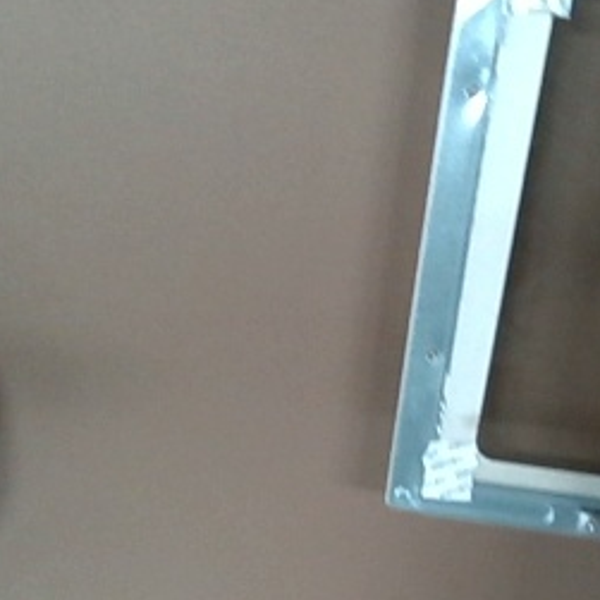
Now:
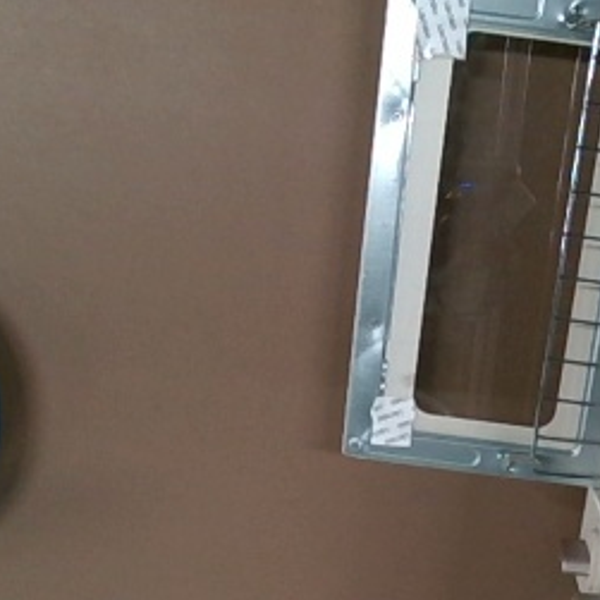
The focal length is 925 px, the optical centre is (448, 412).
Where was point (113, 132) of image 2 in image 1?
[92, 93]
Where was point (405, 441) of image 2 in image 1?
[464, 493]
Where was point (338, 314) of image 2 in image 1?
[383, 328]
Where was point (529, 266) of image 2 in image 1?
out of view
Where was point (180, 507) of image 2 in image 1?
[184, 548]
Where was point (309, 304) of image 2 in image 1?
[345, 317]
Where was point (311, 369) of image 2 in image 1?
[346, 393]
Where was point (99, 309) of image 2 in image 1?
[79, 317]
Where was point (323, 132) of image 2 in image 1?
[370, 100]
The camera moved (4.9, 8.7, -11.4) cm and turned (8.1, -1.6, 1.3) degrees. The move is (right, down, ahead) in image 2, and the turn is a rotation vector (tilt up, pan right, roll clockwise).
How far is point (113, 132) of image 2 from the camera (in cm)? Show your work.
Same point in image 1: (92, 93)
Lens distortion: small
With the camera's turn undone = (92, 93) rotated by (-8.1, 1.6, -1.3) degrees = (128, 243)
Shift in y = 243 - 132 = 111 px
Pixels from centre = 243 - 412 = -169 px
Depth = (focal length * move down - pixels from centre * move ahead) / shift = (925 * 8.7 - (-169) * (-11.4)) / 111 = (8047.5 - 1926.6) / 111 = 6120.9 / 111 = 55.1 cm
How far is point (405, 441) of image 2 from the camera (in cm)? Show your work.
Same point in image 1: (464, 493)
Lens distortion: small
With the camera's turn undone = (464, 493) rotated by (-8.1, 1.6, -1.3) degrees = (494, 627)
Shift in y = 627 - 441 = 186 px
Pixels from centre = 627 - 412 = 215 px
Depth = (focal length * move down - pixels from centre * move ahead) / shift = (925 * 8.7 - 215 * (-11.4)) / 186 = (8047.5 - (-2451)) / 186 = 10498.5 / 186 = 56.4 cm
